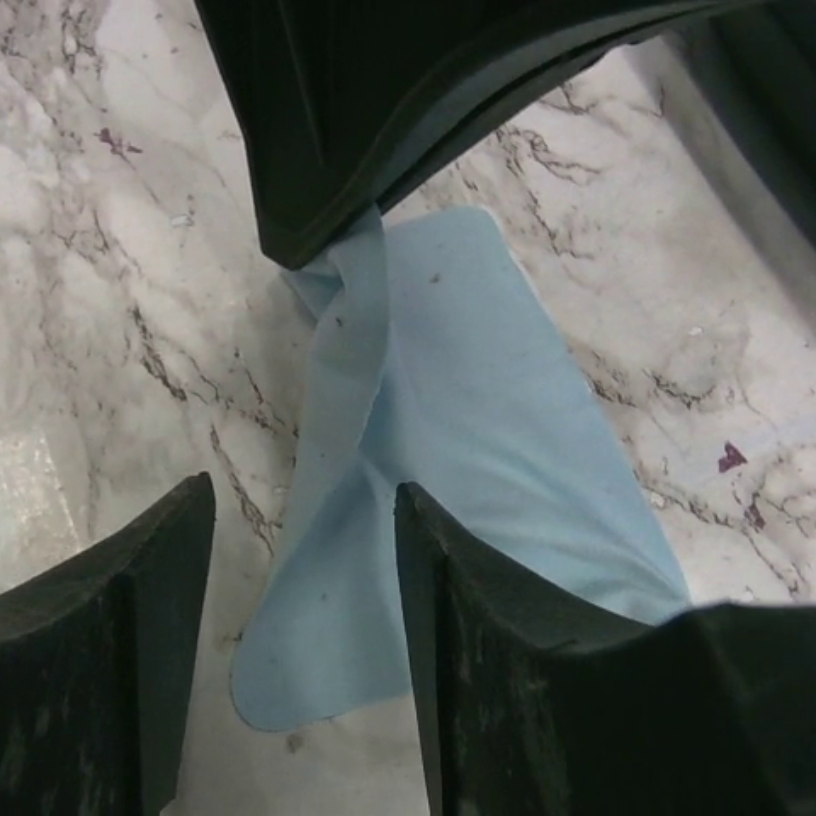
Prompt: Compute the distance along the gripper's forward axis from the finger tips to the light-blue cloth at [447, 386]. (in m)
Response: about 0.042 m

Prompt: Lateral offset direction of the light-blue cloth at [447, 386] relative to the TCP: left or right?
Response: right

